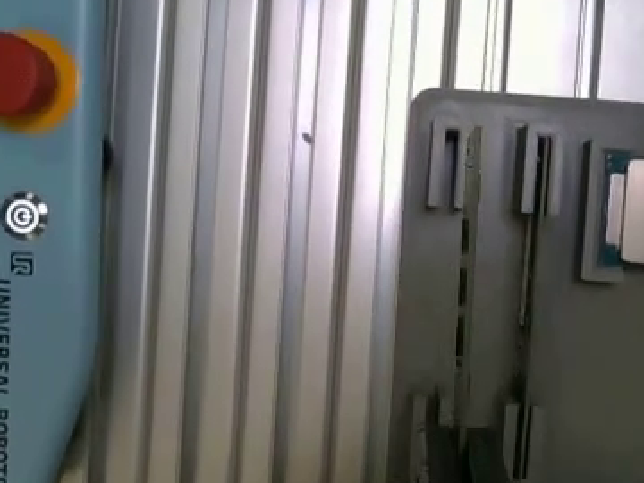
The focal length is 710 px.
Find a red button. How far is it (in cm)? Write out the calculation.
Location: (8, 79)
Opposite edges: (8, 33), (8, 117)
Apparent size = 117 - 33 = 84 px
Real size: about 2.9 cm
Distance from the camera = focal length * real size / apparent size = 710 * 2.9 / 84 = 24.5 cm
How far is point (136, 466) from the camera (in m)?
0.30
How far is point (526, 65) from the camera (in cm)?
30.1
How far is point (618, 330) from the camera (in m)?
0.30
